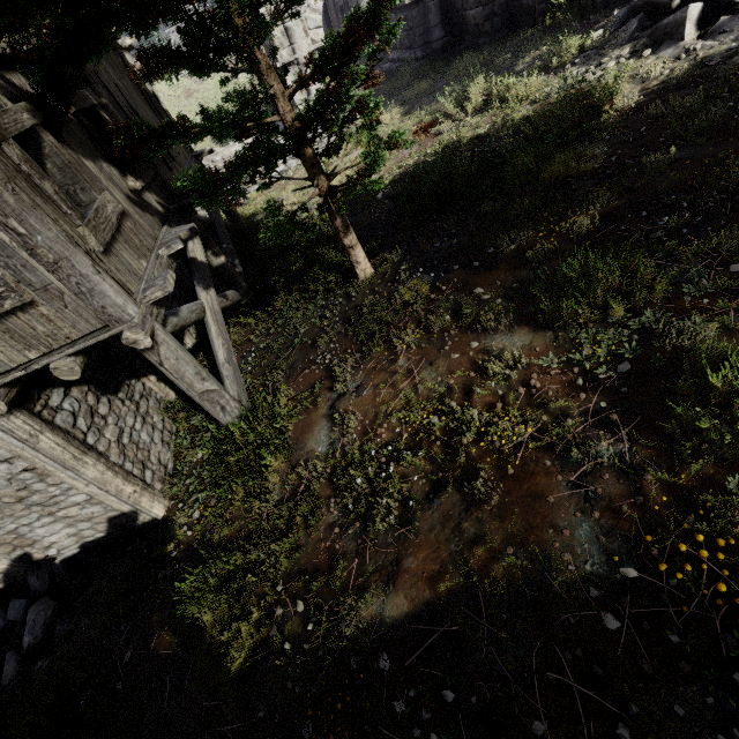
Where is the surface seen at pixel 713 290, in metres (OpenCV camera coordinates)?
(3.74, -0.86, 4.03)

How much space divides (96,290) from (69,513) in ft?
13.2

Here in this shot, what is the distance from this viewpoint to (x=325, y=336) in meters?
7.18

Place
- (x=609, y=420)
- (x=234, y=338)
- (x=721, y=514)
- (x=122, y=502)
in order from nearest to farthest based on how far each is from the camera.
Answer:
(x=721, y=514), (x=609, y=420), (x=122, y=502), (x=234, y=338)

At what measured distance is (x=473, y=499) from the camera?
394 centimetres

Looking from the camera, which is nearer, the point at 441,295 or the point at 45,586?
the point at 441,295

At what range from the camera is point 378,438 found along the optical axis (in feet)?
16.7

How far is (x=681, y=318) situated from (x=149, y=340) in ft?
20.4

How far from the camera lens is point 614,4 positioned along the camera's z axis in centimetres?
1001

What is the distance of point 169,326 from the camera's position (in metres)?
5.50

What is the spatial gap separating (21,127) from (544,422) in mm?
6687

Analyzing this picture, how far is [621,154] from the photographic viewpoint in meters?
6.19

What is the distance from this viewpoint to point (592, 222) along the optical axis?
5379 millimetres

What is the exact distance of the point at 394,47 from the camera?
17.2 metres

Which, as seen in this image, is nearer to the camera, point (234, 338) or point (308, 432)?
point (308, 432)

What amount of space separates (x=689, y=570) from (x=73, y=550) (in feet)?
29.1

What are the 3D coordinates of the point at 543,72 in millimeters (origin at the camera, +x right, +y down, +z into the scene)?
(4560, -7802, 9695)

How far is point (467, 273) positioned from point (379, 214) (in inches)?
175

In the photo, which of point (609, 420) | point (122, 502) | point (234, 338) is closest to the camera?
point (609, 420)

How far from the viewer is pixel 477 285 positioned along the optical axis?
5.83 m

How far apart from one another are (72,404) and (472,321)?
637cm

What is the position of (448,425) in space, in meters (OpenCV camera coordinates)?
(1.01, 0.72, 4.72)

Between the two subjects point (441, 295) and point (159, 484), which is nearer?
point (441, 295)
